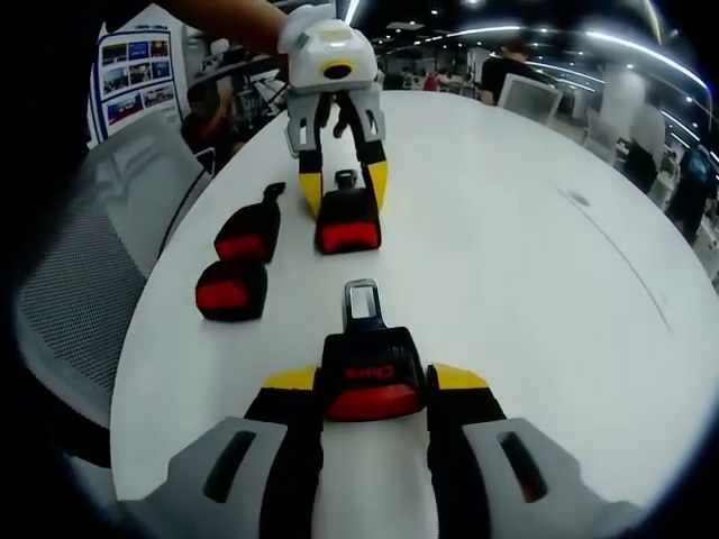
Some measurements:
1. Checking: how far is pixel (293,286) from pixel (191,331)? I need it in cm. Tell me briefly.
roughly 9 cm
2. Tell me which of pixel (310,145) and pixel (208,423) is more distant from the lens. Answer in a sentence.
Pixel (310,145) sits farther back.
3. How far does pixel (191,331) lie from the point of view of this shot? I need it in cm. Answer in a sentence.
It's 14 cm away.
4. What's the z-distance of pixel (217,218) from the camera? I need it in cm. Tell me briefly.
Roughly 26 cm from the viewpoint.
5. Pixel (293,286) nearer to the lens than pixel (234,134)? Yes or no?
Yes
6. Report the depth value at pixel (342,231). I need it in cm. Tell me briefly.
18 cm or so.
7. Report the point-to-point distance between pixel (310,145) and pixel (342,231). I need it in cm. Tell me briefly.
Somewhere around 9 cm.
